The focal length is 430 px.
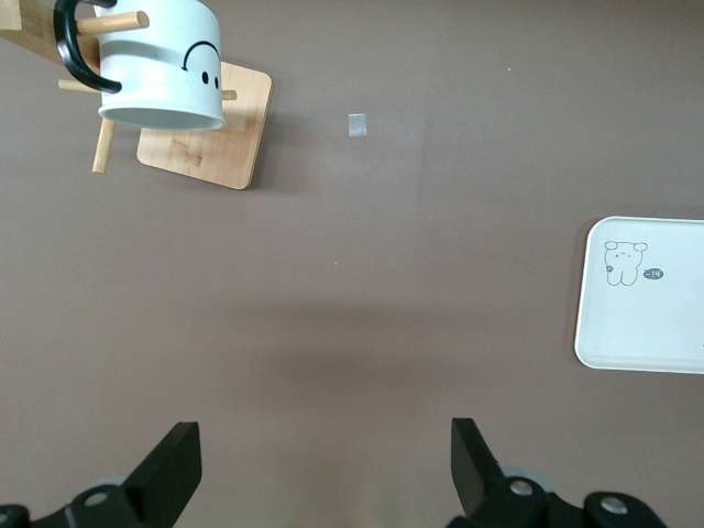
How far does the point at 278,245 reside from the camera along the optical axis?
2.001ft

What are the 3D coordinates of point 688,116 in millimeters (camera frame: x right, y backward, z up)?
(448, -569, 206)

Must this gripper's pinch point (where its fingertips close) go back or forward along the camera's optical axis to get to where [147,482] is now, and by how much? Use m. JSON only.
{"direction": "back", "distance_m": 0.051}

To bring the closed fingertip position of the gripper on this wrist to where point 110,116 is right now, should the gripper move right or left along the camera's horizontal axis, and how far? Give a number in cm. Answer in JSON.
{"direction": "left", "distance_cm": 18.3}

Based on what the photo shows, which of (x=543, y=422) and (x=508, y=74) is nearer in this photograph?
(x=508, y=74)

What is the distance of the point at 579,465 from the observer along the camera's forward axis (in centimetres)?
64.3

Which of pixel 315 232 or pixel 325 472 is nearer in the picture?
pixel 315 232

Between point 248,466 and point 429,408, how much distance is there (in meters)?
0.30

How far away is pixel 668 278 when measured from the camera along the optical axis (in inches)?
23.56

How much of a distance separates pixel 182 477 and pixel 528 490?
0.10 meters

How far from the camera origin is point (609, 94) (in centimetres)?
56.8

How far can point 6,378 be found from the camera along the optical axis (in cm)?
65.0

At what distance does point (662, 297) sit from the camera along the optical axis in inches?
23.72

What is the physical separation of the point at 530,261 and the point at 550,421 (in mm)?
246

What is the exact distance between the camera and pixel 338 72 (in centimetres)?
57.5

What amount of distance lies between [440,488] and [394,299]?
1.010 feet

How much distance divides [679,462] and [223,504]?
701mm

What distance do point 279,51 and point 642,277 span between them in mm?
596

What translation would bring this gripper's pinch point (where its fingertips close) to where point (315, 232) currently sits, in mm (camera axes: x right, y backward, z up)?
(-47, -441, 114)

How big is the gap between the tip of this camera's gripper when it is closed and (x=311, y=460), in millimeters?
546

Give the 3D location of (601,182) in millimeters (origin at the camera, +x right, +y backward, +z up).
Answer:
(340, -585, 120)

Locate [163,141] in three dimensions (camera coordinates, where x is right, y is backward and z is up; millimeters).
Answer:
(-265, -584, 176)

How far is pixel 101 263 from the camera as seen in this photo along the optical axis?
2.037 ft

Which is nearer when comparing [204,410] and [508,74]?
[508,74]

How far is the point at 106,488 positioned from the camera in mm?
107
